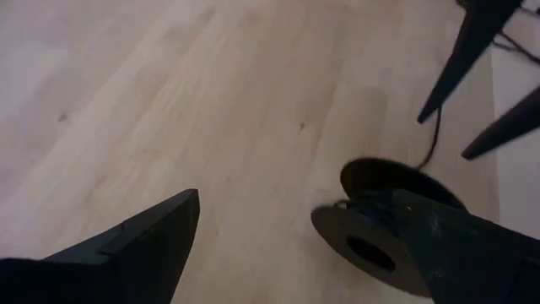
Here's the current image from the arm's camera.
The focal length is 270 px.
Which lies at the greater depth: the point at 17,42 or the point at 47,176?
the point at 17,42
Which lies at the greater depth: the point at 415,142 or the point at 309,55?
the point at 309,55
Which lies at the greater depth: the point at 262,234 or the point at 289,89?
the point at 289,89
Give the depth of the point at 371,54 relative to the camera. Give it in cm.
24.3 cm
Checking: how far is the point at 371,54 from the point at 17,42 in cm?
30.1 cm
